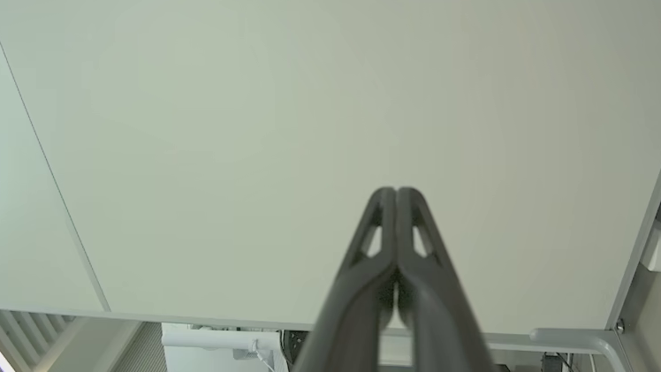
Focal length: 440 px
What depth does the camera see pixel (262,269) at? Tell me briefly. -> It's roughly 97.6 cm from the lens.
Tell me how far into the scene pixel (371,49) sits, measured from the camera. Tell me briefly. -> Approximately 68.6 cm.
Which object has the greater depth, pixel (155,248) or pixel (222,166)? Tell me briefly. -> Pixel (155,248).
I need to know if pixel (604,148) is closer than 140 cm to the camera. (Y/N) -> Y.
If I drew a straight line from pixel (155,248) to pixel (262,269), how long would it be? Tell me briefly. -> It comes to 23.0 cm.
depth of pixel (112,28)
Tell me briefly. -> I'd estimate 74.5 cm.
What is the distance between the camera and pixel (422,147)? Tell me briefly. -> Close to 75.8 cm.
What is the distance between pixel (112,28) and pixel (604,148), measured point to point? Tell me briefly. -> That's roughly 84.8 cm.
